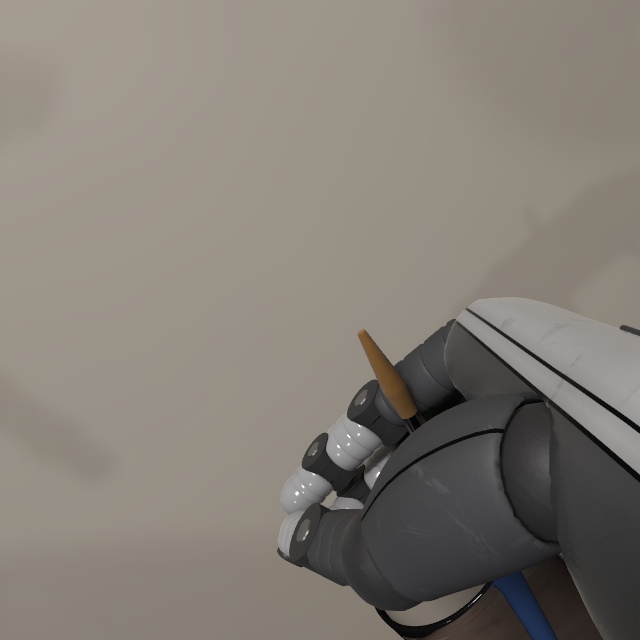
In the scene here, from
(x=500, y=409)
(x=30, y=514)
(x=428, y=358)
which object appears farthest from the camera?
(x=30, y=514)

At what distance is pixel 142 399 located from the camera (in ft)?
0.924

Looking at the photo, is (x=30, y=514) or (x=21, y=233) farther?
(x=30, y=514)

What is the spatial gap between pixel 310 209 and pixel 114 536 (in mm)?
224

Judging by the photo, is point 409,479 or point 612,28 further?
point 612,28

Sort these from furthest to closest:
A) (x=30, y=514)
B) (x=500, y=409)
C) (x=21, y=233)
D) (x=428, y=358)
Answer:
(x=30, y=514) → (x=21, y=233) → (x=428, y=358) → (x=500, y=409)

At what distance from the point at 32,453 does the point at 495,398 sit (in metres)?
0.281

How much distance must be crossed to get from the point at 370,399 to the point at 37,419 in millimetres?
216

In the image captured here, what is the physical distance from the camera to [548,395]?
0.080m

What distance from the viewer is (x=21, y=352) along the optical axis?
27.1 centimetres

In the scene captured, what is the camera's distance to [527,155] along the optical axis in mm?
282

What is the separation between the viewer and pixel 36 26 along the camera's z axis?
0.809 ft

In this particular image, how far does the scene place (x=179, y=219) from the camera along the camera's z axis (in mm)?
268

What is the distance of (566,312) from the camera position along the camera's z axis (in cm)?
10.8

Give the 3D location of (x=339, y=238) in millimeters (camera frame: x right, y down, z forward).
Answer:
(11, -46, 279)

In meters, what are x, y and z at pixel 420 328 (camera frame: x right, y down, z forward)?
(0.060, 0.005, 0.292)

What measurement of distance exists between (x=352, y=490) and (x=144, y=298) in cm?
16.6

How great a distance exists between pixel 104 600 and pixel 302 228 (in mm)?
253

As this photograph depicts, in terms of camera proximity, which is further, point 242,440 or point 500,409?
point 242,440

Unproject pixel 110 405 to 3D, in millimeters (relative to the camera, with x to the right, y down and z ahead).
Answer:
(-119, 49, 280)

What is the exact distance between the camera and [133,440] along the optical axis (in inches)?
11.22

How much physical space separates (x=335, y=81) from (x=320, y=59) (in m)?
0.013

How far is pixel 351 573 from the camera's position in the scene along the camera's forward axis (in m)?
0.106
